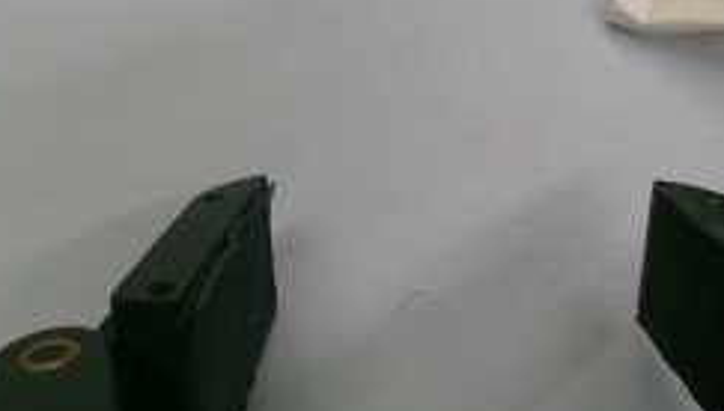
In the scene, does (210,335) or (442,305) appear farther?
(442,305)

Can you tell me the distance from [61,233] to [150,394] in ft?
0.18

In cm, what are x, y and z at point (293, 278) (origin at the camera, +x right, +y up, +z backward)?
(-1.1, -1.2, -11.1)

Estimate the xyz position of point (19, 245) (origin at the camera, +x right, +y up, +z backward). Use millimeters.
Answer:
(-57, -7, -112)

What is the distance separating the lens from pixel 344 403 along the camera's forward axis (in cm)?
10.4

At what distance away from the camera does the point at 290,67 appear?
0.13 metres

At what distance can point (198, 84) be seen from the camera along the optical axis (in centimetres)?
12.4

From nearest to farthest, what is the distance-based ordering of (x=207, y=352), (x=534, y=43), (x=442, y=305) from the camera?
1. (x=207, y=352)
2. (x=442, y=305)
3. (x=534, y=43)

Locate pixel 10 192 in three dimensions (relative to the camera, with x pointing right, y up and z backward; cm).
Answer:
(-6.1, 0.2, -11.5)

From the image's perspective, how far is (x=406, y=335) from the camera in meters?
0.11

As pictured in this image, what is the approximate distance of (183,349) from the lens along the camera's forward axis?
0.07 m

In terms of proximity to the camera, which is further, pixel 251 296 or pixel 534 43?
pixel 534 43

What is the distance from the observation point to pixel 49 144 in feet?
0.39

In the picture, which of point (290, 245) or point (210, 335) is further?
point (290, 245)

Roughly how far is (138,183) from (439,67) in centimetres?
6.1

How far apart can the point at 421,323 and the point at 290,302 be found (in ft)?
0.07

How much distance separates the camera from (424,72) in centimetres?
12.8

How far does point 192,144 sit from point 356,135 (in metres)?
0.03

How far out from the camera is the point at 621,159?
0.12 m

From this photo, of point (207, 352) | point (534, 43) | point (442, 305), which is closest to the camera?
point (207, 352)

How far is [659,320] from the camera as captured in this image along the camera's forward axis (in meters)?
0.09

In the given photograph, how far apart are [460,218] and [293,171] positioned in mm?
31

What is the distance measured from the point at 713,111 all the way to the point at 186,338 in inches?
4.43
